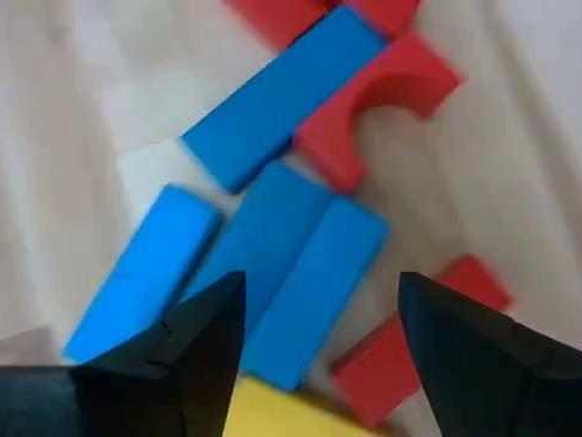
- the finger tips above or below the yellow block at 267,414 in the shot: above
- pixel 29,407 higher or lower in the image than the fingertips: lower
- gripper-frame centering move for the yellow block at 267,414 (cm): left by 1.8, down by 5.9
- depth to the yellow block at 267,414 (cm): 14.2
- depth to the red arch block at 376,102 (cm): 16.5
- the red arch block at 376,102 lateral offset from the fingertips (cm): right by 2.7
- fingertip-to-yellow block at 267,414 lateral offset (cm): left by 1.8
